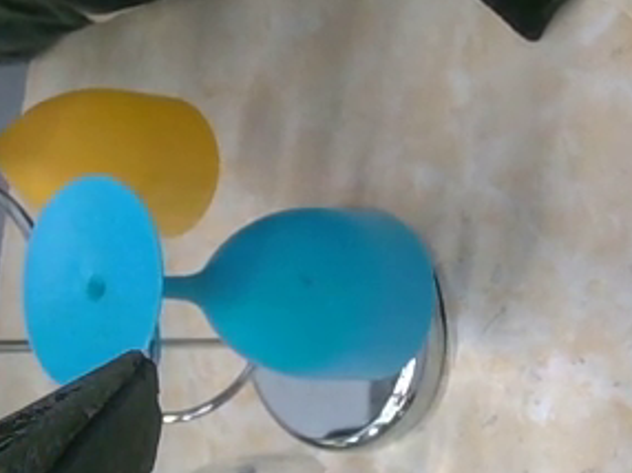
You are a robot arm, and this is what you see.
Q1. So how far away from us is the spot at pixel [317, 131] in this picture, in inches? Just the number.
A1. 22.4

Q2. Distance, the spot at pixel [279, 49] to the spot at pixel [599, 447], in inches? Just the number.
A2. 13.2

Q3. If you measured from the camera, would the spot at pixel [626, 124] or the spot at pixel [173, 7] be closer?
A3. spot at pixel [626, 124]

